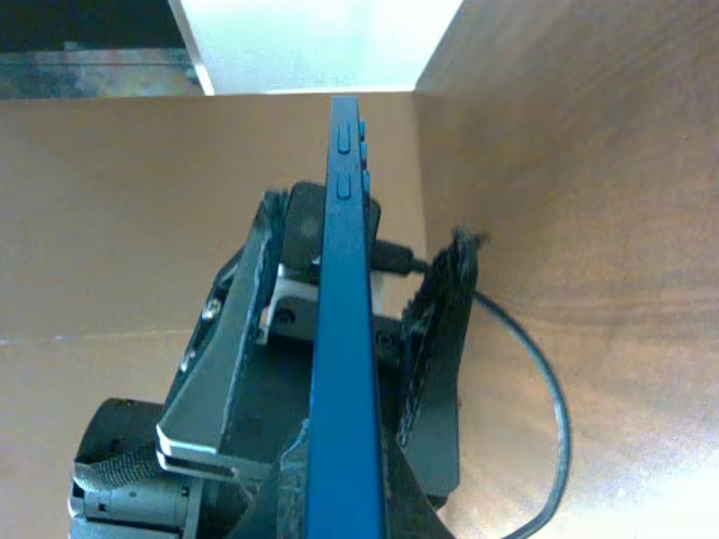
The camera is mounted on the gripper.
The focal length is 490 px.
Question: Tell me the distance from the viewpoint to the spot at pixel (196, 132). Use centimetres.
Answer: The camera is 85.1 centimetres from the spot at pixel (196, 132).

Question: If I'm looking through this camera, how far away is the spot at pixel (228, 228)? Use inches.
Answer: 33.3 inches, roughly.

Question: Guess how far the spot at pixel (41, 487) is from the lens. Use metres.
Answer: 0.788 metres.

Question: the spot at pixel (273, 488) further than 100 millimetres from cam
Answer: No

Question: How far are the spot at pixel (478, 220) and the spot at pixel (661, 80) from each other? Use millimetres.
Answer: Around 324 millimetres.

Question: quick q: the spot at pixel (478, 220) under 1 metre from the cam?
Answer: Yes

